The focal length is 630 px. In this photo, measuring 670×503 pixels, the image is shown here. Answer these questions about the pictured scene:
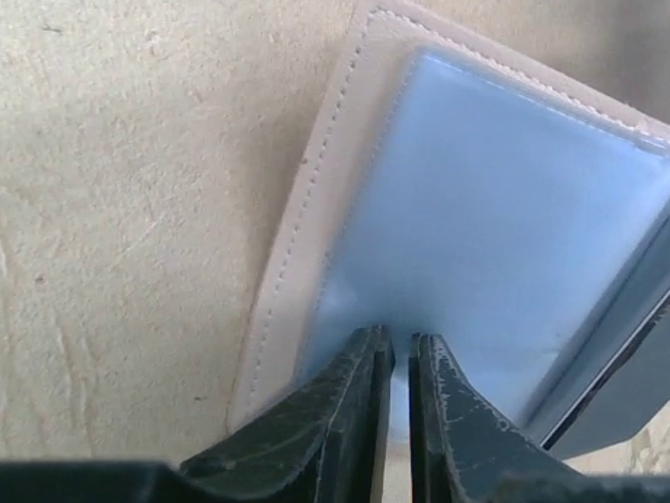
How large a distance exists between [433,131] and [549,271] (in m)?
0.042

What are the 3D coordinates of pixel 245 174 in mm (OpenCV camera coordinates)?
(-20, -18, 147)

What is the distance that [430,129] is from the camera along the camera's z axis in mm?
119

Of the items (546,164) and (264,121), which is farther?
(264,121)

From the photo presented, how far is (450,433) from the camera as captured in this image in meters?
0.083

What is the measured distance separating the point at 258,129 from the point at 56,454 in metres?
0.078

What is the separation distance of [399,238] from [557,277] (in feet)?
0.120

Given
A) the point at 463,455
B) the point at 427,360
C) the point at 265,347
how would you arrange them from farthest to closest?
the point at 265,347 → the point at 427,360 → the point at 463,455

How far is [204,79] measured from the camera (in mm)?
143

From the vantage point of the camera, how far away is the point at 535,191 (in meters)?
0.123

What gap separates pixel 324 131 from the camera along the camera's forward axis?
4.83 inches

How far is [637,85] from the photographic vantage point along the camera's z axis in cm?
21.9

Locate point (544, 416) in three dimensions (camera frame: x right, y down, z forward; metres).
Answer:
(0.054, 0.043, 0.158)

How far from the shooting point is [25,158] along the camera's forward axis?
12.7cm

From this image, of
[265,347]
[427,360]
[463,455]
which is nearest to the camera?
[463,455]

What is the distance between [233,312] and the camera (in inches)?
5.74

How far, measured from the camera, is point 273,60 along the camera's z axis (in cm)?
15.0

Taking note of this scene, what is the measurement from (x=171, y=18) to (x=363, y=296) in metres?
0.072

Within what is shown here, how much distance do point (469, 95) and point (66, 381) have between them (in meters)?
0.095

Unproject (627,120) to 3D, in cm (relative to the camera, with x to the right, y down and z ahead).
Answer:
(5.7, -2.6, 11.5)

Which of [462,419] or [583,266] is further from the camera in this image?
[583,266]

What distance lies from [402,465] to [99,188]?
0.331 ft

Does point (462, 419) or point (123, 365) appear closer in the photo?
point (462, 419)
